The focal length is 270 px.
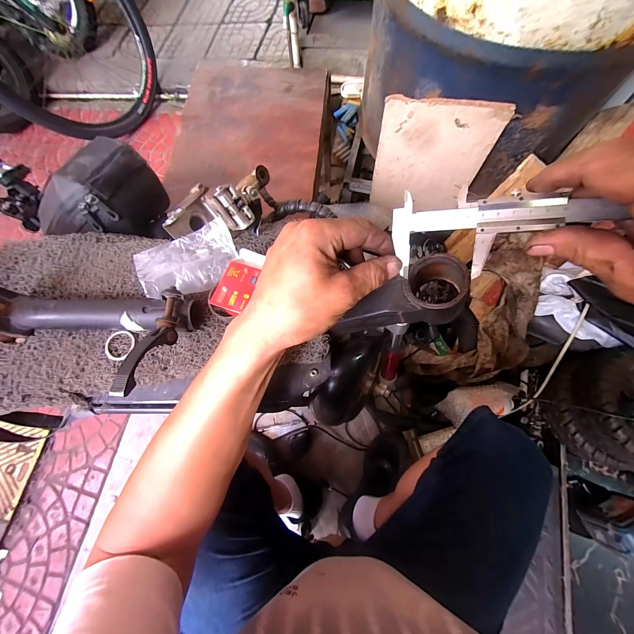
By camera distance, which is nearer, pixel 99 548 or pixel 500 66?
pixel 99 548

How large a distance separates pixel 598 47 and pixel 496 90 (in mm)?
130

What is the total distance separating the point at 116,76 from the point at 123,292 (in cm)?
144.5

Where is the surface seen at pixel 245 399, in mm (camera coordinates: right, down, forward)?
(-61, 70, 232)

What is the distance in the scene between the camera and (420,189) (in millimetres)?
702

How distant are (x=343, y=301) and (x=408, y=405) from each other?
0.694m

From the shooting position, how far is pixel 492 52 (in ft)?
1.449

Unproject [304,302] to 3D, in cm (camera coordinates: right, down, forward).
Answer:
(-0.9, -1.1, 20.0)

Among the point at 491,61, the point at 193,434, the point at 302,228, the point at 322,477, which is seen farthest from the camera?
the point at 322,477

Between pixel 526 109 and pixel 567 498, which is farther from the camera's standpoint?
pixel 567 498

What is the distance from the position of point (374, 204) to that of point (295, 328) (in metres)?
0.670

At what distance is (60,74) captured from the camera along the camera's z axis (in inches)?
46.00

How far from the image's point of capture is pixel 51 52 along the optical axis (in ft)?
3.355

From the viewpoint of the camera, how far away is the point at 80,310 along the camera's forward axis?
0.307 meters

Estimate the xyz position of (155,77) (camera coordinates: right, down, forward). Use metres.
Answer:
(-0.710, -1.057, 1.206)

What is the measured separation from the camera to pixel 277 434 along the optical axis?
810 millimetres

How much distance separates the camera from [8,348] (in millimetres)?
327

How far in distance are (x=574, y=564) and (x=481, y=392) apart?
42.2 cm

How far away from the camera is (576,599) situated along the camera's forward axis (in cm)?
61.2

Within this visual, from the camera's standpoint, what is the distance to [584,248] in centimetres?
17.7

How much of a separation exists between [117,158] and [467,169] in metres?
0.677

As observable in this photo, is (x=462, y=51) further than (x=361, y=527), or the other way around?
(x=361, y=527)

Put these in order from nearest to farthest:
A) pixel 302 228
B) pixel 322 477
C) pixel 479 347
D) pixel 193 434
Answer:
1. pixel 302 228
2. pixel 193 434
3. pixel 479 347
4. pixel 322 477
